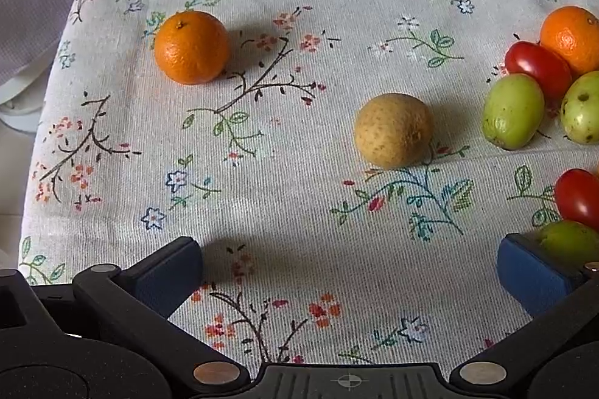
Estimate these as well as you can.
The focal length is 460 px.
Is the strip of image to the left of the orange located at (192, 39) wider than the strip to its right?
no

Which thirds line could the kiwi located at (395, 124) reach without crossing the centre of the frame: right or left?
right

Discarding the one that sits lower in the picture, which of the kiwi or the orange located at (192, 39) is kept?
the orange

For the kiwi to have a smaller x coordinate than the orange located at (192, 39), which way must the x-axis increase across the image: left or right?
left

